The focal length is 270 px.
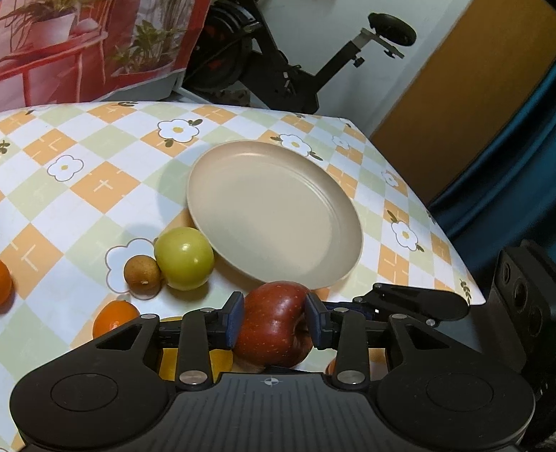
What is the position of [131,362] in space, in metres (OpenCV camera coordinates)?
(-0.041, 0.038, 0.060)

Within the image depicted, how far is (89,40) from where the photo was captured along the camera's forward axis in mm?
491

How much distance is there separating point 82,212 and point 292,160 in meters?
0.250

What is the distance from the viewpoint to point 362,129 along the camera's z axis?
133.5cm

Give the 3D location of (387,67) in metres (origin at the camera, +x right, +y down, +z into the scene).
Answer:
(0.540, -0.784, 1.073)

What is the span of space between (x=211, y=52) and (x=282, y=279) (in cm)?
123.4

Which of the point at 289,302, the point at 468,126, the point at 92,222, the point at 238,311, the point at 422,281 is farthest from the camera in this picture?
the point at 468,126

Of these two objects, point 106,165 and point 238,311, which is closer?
point 238,311

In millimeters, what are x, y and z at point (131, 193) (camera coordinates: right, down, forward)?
(-141, -32, 231)

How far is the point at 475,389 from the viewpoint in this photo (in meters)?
0.044

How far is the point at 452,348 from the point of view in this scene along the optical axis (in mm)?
63

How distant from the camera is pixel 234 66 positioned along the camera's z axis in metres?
1.081

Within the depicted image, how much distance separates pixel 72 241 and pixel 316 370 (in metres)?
0.235

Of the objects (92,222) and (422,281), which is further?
(422,281)

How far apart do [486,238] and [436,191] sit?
0.294 meters

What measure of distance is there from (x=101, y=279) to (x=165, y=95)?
1.192 metres

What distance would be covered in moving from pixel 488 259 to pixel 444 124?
1.392 ft

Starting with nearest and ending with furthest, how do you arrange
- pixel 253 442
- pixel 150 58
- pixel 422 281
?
pixel 253 442
pixel 422 281
pixel 150 58

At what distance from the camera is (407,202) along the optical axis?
1.466 feet

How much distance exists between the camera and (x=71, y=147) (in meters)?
0.229

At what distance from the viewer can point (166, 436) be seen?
0.124 feet

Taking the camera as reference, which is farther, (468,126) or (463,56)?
(468,126)

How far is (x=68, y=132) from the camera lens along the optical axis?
0.782 ft
